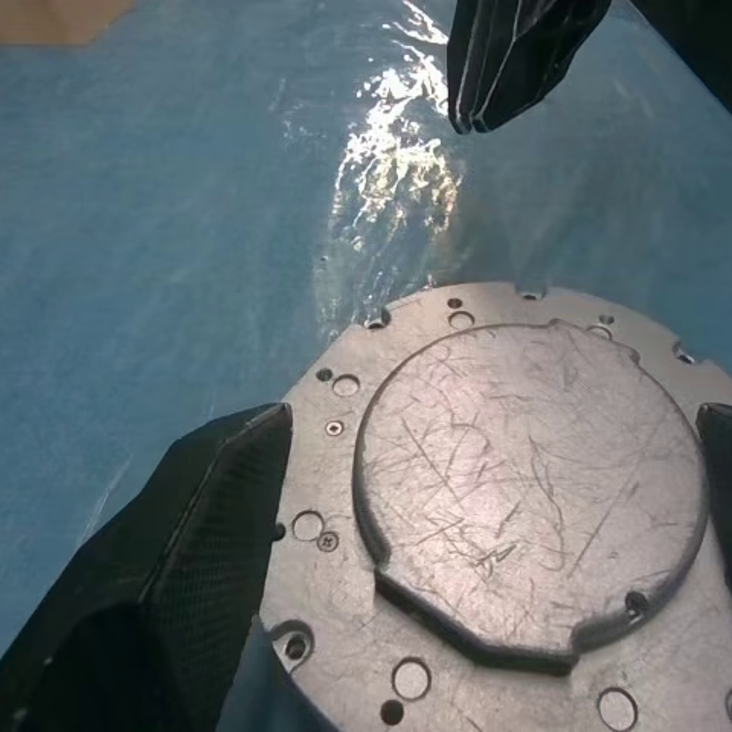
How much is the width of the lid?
roughly 56 mm
